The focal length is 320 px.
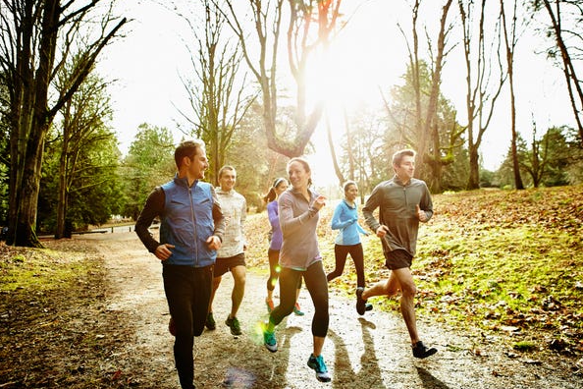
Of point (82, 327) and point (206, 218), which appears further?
point (82, 327)

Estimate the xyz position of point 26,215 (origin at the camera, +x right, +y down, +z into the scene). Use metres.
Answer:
(-9.64, 0.77, 11.78)

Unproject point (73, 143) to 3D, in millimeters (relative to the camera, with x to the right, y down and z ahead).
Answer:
(-14696, -3396, 21826)

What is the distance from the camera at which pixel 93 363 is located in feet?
11.5

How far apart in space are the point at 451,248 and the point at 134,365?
7.20 meters

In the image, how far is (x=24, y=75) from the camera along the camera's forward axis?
478 inches

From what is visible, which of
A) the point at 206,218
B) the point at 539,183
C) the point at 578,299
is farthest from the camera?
the point at 539,183

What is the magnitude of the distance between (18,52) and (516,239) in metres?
18.9

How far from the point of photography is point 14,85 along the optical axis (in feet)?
48.9

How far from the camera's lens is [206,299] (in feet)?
9.53

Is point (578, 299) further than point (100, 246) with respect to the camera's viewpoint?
No

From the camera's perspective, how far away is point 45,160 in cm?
2529

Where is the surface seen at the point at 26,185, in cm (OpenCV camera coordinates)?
(-949, -33, 1165)

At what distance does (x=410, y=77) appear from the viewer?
2131cm

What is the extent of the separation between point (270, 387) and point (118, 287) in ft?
19.3

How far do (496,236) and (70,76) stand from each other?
2142 centimetres

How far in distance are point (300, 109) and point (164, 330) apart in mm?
7575

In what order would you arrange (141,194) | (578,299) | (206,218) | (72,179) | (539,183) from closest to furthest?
(206,218) < (578,299) < (72,179) < (539,183) < (141,194)

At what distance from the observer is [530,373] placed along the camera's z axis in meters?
3.15

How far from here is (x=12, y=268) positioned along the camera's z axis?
25.8 ft

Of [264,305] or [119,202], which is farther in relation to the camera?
[119,202]

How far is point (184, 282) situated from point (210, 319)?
2.15m

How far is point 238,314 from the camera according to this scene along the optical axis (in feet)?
17.6
